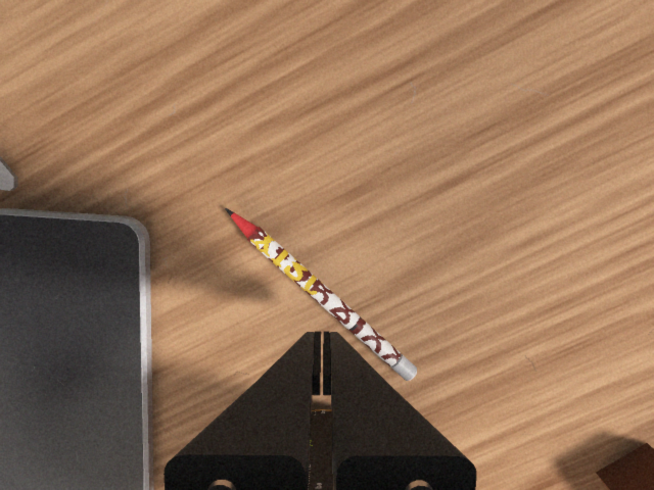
Q: In the wrist camera image, does the gripper need to move up or down to point straight at the pen? Reply in plain English.
A: To be aimed dead at the pen, I should move in my camera view up.
Q: Do we move right or left to line up with the phone? Reply in plain English.
A: In the photo, the phone is found to the left of the gripper.
Q: Hey, is the hand aimed at the spot at pixel (427, 301) to within about 2 cm?
A: no
Q: Forward distance along the tool axis, fingertips to the pen? I need it in cm. Reply in plain English.
A: The forward distance from the fingertips along the approach axis to the pen is 2.2 cm.
Q: The gripper should point straight at the spot at pixel (410, 105). How far must it move in each in-plane direction? I need it in cm. Reply in plain English.
A: The planar move that aligns the end effector with the spot at pixel (410, 105) is 3.7 cm to the right and 9.1 cm up.
Q: Shift the hand to face the spot at pixel (549, 140): how much over and up or down? I need it in cm. Reply in plain English.
A: Lining up the fingers on the spot at pixel (549, 140) means moving them 9.5 cm to the right and 7.7 cm up.
Q: Report the distance the phone lies ahead of the fingertips along the gripper's heading. I need it in cm. Reply in plain English.
A: Moving straight along its axis, the tool tip reaches the level of the phone after 2.6 cm.
Q: in gripper frame, up/down to the phone? I need it in cm. Reply in plain English.
A: In the wrist camera image, the vertical offset of the phone from the gripper's pointing line is 1.7 cm down.
